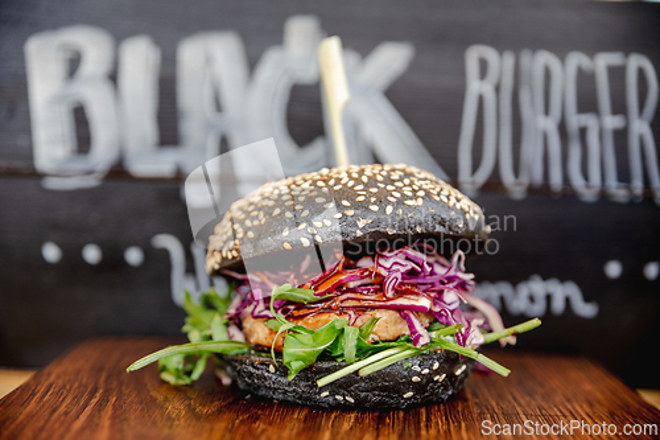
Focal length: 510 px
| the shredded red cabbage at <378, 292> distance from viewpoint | 21.7 cm |
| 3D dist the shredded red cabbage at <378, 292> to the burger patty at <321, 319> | 2.7 cm |
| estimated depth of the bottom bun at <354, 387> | 20.5 cm |
